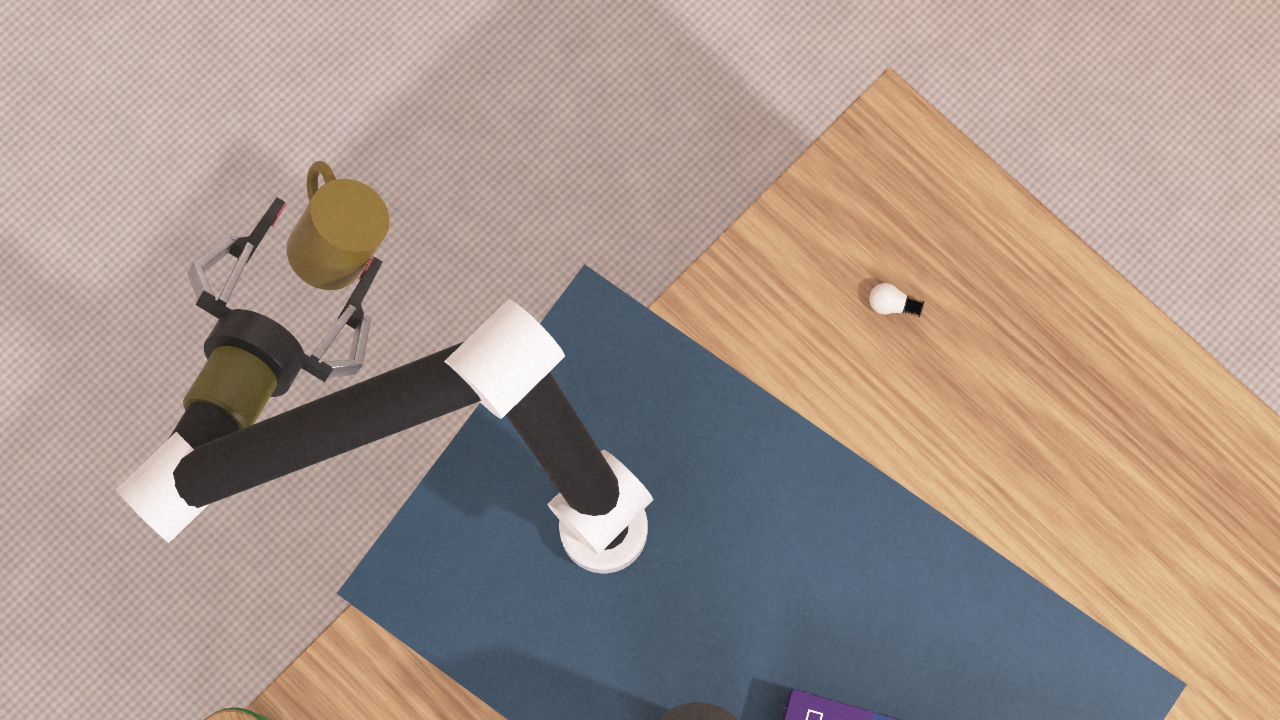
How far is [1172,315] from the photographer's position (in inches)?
108.35

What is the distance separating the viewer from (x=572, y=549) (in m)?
1.999

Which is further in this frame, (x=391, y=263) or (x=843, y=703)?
(x=391, y=263)

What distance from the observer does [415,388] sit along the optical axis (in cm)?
165.8

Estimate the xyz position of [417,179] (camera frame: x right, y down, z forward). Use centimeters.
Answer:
(-27.9, -22.6, 279.5)

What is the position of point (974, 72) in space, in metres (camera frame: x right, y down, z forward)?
(0.424, -0.364, 2.825)

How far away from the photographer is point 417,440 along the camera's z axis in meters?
2.719

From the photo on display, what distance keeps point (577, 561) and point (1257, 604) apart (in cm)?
61.7

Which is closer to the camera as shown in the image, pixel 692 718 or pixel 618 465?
pixel 692 718

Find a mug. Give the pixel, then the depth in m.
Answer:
(336,230), 1.894 m

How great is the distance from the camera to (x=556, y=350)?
1637 millimetres

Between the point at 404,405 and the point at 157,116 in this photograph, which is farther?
the point at 157,116

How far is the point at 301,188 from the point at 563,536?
94.3cm

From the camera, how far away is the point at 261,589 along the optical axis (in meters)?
2.679

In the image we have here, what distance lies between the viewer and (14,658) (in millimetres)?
2661

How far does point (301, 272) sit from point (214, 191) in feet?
2.931

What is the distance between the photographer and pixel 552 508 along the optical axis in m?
1.876

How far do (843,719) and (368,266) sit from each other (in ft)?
1.870
